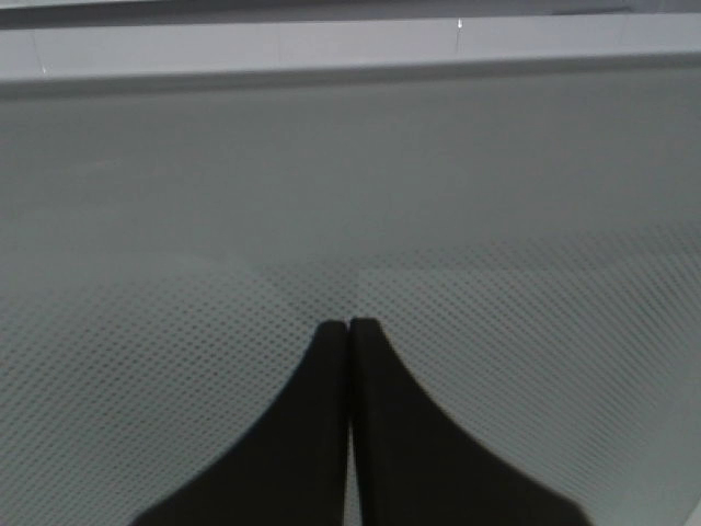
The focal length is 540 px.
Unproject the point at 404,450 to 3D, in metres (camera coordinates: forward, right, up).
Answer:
(0.071, 0.007, -0.028)

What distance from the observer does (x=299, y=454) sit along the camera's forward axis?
7.1cm

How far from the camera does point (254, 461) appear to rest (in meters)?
0.069

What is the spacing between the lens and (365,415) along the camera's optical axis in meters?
0.083

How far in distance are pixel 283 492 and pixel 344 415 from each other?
1.03 inches

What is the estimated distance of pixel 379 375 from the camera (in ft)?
0.303

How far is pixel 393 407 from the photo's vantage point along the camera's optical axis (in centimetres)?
8.3

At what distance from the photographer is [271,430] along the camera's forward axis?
3.05 inches

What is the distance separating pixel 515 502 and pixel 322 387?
1.52 inches

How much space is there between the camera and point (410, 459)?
6.8 centimetres

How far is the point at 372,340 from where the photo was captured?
106 mm

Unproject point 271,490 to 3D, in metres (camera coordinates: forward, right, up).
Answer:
(0.062, -0.009, -0.029)

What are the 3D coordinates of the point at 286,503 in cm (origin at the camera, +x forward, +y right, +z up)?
(5.9, -0.7, -2.9)

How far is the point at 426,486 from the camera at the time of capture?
62mm
